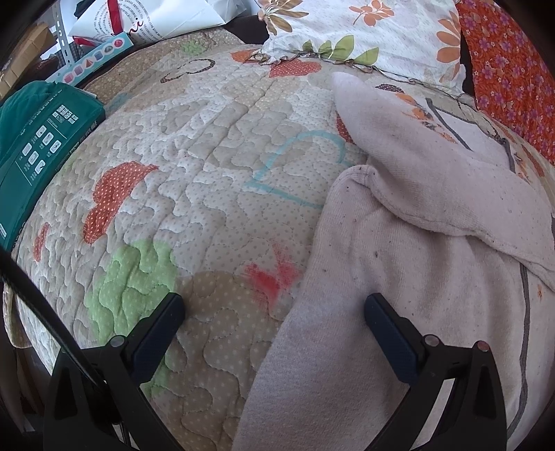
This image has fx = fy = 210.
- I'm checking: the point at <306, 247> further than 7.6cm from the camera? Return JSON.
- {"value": true}
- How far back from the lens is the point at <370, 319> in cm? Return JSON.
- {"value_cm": 9.4}
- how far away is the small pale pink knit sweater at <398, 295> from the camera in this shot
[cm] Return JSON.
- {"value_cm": 10.4}
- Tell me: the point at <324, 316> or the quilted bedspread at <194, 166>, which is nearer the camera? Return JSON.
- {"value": "point at <324, 316>"}
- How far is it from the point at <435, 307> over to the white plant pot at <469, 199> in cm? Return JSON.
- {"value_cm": null}
